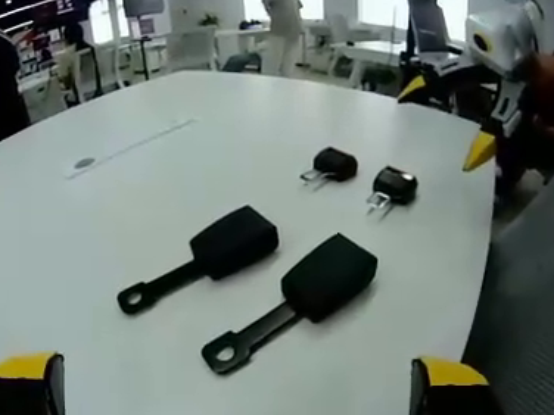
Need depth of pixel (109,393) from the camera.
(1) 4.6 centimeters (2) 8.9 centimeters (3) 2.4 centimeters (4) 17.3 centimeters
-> 4
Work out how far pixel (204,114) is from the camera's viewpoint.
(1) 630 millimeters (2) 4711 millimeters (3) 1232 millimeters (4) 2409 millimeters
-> 1
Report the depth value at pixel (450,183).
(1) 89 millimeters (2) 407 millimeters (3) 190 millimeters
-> 2
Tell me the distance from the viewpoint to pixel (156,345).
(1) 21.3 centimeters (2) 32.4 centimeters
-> 1
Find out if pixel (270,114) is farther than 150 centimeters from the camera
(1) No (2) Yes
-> 1
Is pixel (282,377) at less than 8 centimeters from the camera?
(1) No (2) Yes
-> 1
